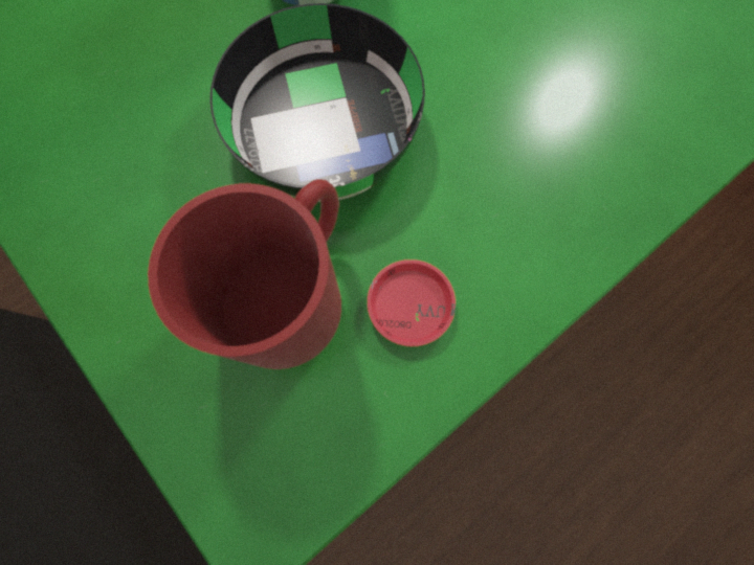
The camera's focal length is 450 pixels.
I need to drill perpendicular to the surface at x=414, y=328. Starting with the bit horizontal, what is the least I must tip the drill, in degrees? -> 90 degrees
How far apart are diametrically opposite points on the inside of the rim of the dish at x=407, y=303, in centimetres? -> 5.0 cm
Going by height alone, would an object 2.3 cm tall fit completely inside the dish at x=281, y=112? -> yes
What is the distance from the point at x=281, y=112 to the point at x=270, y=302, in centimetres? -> 13.5 cm
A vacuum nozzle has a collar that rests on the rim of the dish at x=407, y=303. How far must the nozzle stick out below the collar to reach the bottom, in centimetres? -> 0.7 cm
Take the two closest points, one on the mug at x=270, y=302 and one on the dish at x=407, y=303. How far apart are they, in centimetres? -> 1.6 cm
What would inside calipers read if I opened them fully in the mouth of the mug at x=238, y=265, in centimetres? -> 7.1 cm
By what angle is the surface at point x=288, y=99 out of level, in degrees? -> 0 degrees
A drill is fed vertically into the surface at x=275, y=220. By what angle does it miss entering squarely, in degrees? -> 90 degrees
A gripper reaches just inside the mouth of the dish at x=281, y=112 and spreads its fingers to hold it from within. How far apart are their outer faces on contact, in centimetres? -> 13.0 cm
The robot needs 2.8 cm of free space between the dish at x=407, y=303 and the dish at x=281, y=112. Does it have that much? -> yes
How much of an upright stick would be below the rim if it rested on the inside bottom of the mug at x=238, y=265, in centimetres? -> 8.7 cm
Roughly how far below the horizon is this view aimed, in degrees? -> 75 degrees
